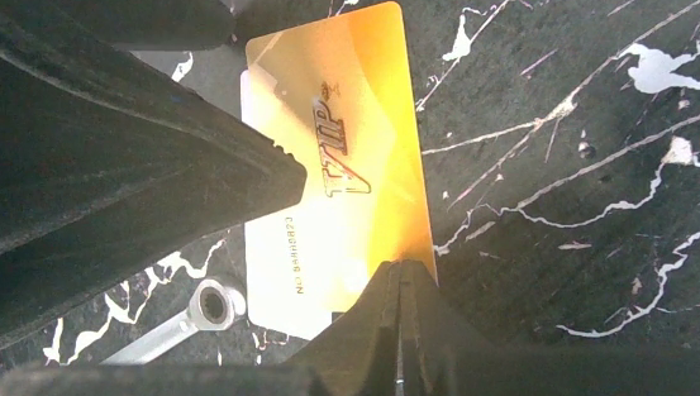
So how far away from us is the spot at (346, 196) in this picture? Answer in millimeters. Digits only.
163

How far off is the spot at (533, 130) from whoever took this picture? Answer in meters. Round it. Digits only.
0.13

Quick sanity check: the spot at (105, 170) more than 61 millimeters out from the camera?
Yep.

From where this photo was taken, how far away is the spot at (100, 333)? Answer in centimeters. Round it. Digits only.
25

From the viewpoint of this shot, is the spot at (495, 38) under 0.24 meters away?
Yep.

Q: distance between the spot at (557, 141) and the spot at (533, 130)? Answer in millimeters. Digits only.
6

